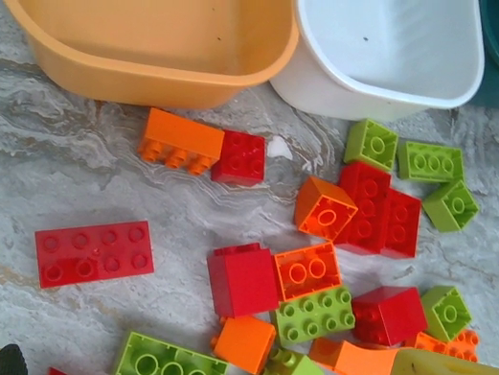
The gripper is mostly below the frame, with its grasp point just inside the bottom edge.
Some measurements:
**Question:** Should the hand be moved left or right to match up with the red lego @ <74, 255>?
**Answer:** left

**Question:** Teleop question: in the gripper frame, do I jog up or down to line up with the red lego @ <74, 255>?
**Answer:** down

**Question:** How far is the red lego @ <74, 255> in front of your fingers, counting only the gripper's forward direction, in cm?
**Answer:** 11.3

